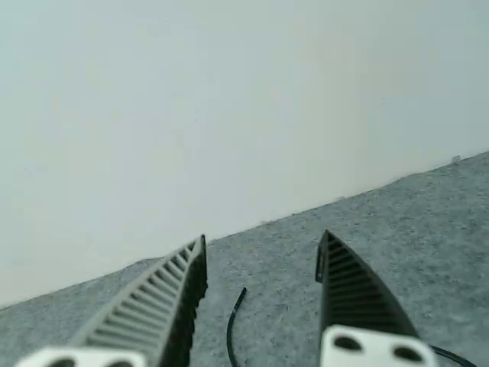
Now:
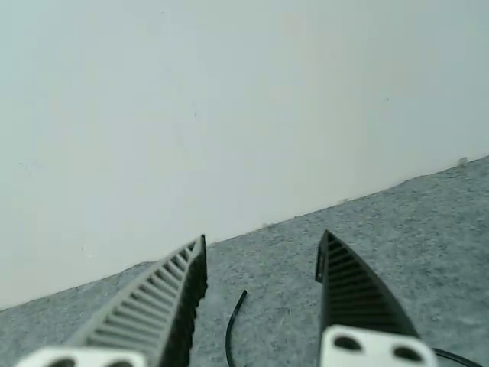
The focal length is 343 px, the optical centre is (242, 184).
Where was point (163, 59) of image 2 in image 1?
[162, 60]
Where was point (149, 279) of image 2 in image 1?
on the gripper
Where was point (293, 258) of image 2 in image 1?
[290, 256]
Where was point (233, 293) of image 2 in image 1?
[233, 290]
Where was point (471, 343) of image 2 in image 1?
[460, 339]
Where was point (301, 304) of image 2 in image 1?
[299, 301]
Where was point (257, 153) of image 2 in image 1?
[256, 152]
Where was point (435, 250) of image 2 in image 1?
[427, 248]
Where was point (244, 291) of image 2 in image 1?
[244, 288]
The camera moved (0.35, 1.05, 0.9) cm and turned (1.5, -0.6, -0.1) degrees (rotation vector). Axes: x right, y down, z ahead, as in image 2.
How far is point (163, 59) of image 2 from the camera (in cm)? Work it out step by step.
Same point in image 1: (162, 60)
Lens distortion: small
Corrected for the turn = (162, 60) rotated by (-1.5, 0.6, 0.1) degrees = (167, 70)
Shift in y = 70 - 59 = 11 px
Pixels from centre = 70 - 184 = -114 px
Depth = (focal length × move down - pixels from centre × move ahead) / shift = (343 × 1.05 - (-114) × 0.9) / 11 = (360.15 - (-102.6)) / 11 = 462.75 / 11 = 42.1 cm
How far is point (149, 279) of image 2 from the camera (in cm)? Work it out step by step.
Same point in image 1: it moves with the camera, so can't triangulate
Estimated depth ≈ 10.1 cm
